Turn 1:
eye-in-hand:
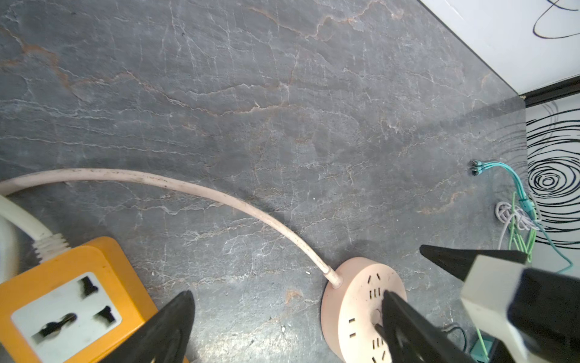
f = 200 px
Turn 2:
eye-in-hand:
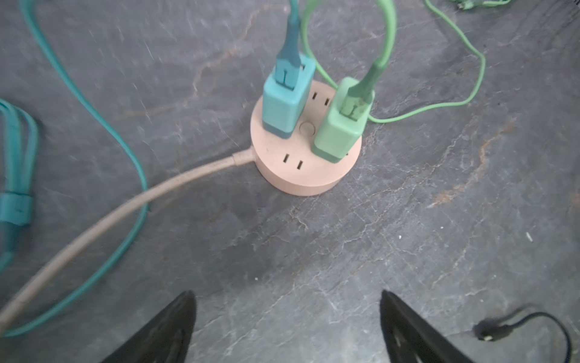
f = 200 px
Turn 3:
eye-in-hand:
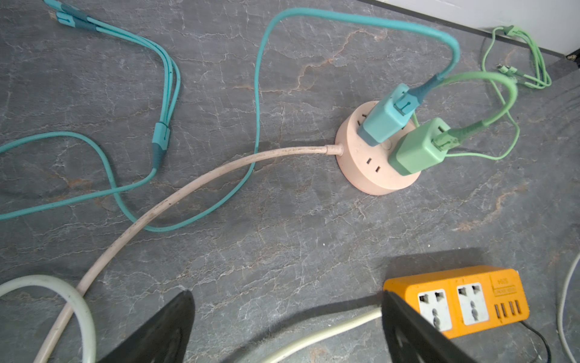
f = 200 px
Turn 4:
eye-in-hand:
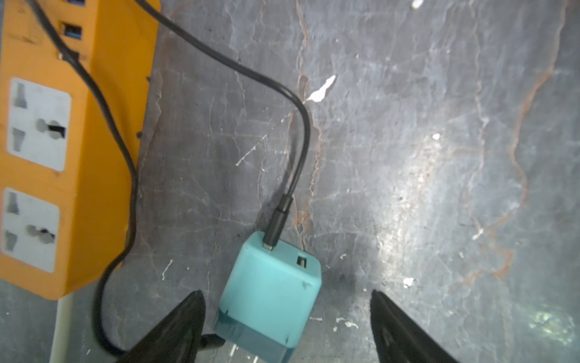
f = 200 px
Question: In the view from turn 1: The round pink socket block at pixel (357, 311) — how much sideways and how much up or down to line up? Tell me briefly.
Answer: About 70 mm to the right and 105 mm down.

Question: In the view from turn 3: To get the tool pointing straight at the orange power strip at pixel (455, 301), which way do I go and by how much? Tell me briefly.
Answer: Shift it 170 mm to the right and 102 mm down.

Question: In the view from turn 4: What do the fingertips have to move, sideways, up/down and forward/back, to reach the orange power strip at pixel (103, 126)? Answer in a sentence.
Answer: I'd say 90 mm to the left, 67 mm up and 41 mm forward.

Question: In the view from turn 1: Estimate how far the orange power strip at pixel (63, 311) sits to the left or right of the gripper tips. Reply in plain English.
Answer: For the orange power strip at pixel (63, 311): 119 mm to the left.

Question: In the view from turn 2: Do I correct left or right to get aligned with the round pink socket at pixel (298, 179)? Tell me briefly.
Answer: Right!

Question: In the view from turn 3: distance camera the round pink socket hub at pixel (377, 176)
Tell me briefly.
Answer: I'd say 216 mm.

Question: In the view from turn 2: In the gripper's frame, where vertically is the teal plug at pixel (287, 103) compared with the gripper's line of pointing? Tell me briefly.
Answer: Approximately 72 mm up.

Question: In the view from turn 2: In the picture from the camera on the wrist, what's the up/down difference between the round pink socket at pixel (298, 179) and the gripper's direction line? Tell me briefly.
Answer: Estimate: 16 mm up.

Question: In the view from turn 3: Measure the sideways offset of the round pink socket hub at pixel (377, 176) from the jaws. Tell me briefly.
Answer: 97 mm to the right, more or less.

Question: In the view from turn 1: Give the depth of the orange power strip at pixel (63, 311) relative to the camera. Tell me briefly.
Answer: Approximately 107 mm.

